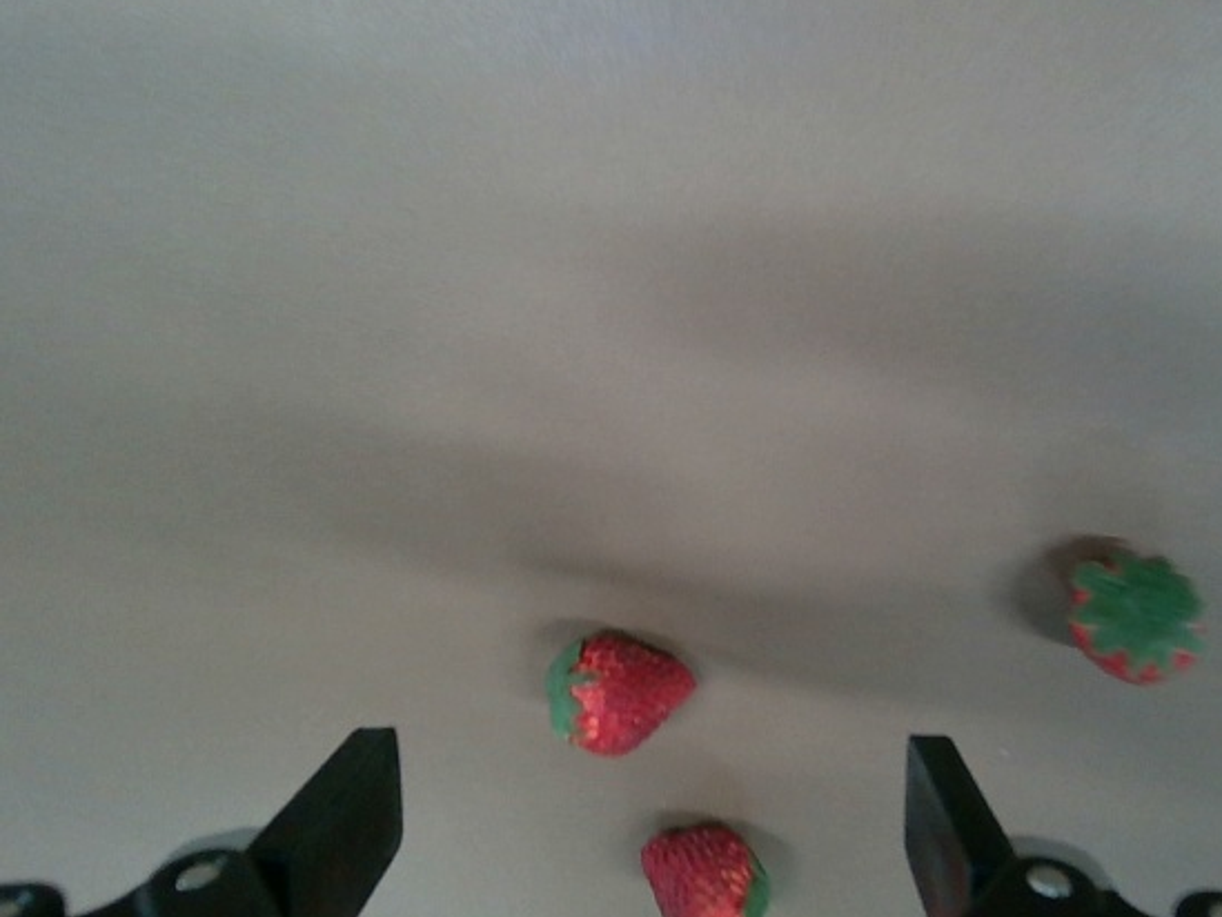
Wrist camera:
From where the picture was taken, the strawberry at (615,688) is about 227 mm away.
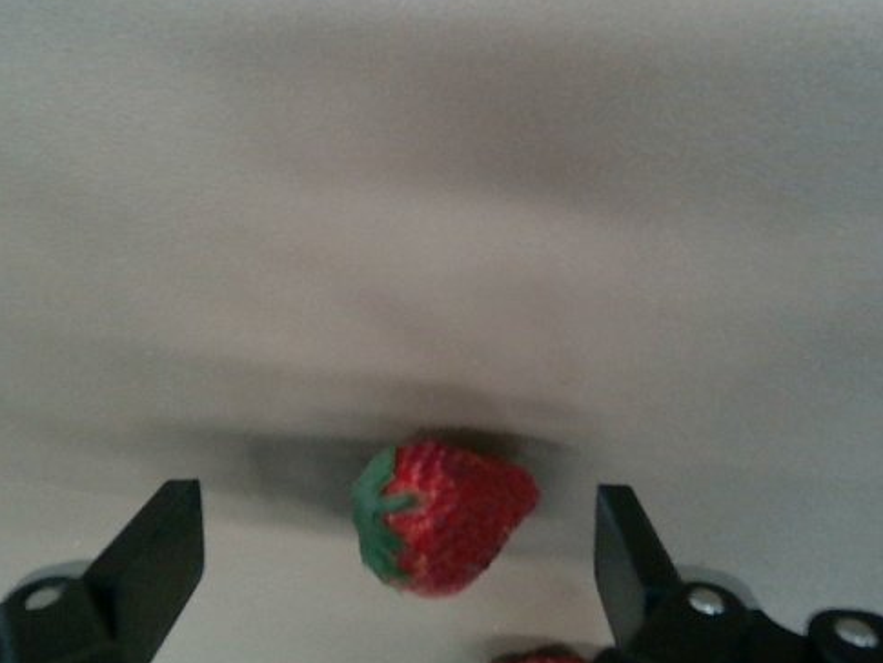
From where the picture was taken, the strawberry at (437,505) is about 142 mm away.
